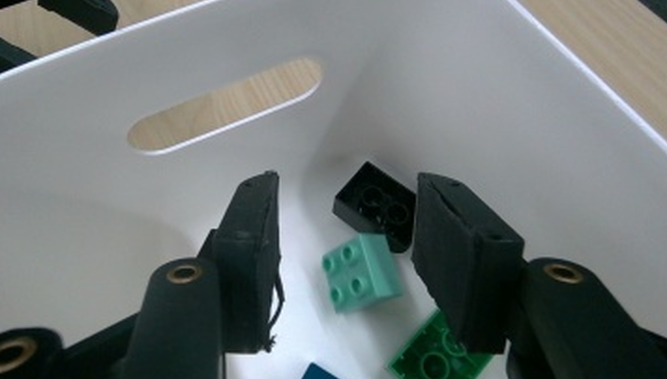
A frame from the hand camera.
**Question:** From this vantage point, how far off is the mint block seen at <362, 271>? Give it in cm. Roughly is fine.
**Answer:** 20

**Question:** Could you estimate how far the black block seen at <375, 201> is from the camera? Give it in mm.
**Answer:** 225

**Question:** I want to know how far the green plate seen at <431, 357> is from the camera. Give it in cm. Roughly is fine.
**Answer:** 19

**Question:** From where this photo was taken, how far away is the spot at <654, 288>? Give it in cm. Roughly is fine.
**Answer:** 12

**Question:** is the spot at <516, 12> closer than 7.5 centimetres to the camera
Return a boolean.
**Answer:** False

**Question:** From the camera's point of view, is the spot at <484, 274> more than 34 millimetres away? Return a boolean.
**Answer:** True

